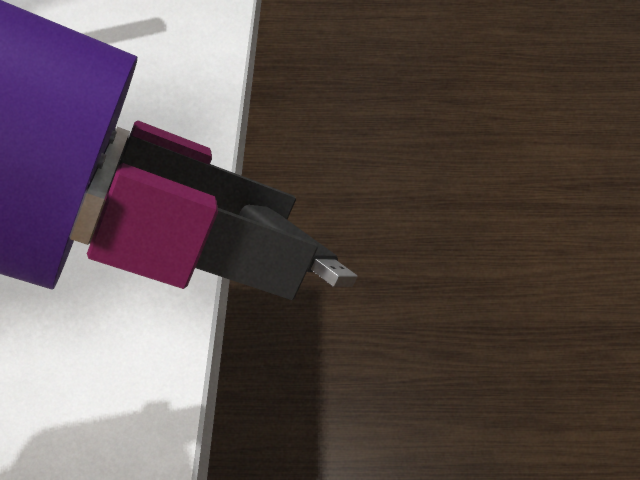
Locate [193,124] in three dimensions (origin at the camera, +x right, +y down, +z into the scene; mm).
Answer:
(-84, -76, 461)

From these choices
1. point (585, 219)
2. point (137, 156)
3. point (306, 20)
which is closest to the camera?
point (137, 156)

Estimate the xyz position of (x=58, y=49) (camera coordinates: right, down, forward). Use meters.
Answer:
(-0.077, -0.056, 0.206)

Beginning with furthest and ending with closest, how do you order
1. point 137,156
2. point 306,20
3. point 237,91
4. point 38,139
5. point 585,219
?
1. point 306,20
2. point 585,219
3. point 237,91
4. point 137,156
5. point 38,139

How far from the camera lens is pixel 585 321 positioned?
135.1 centimetres

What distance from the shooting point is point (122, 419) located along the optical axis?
31.3 centimetres

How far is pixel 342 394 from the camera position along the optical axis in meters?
1.24

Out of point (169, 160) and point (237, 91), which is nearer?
point (169, 160)

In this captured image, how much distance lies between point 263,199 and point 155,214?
76mm

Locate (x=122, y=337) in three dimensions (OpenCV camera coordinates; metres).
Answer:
(-0.097, 0.048, 0.343)

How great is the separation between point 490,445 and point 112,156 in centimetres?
106.8

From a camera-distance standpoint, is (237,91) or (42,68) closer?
(42,68)

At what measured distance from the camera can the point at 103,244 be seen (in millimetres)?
208

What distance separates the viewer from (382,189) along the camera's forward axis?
1607 mm

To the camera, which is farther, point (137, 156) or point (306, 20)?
point (306, 20)

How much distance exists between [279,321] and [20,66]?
1169 millimetres

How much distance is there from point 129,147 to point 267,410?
39.73 inches

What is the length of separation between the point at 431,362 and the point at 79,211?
1.15 metres

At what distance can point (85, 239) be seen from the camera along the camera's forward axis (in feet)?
0.66

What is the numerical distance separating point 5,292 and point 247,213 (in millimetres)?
171

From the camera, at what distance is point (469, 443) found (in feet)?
3.85

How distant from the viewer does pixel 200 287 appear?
1.198ft

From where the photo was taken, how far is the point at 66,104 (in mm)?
198
